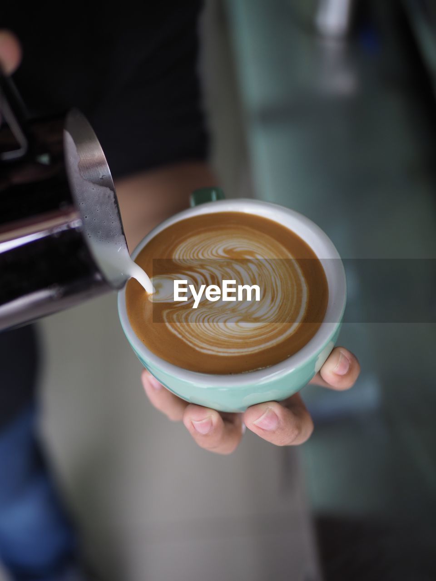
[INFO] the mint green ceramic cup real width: 3.8 inches.
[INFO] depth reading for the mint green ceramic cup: 12.0 inches.
